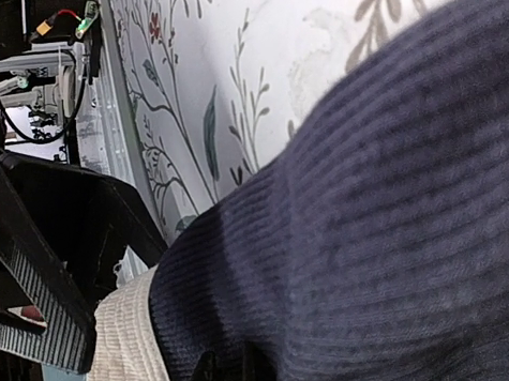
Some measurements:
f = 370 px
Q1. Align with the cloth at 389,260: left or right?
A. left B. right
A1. B

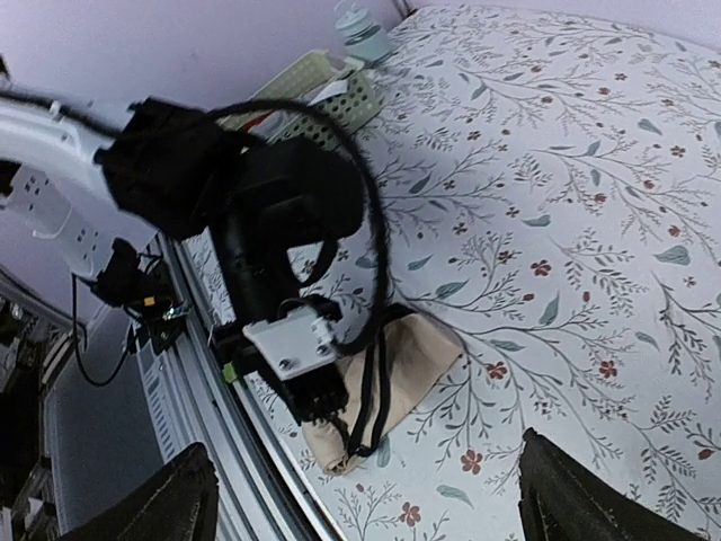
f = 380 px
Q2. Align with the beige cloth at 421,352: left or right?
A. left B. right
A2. B

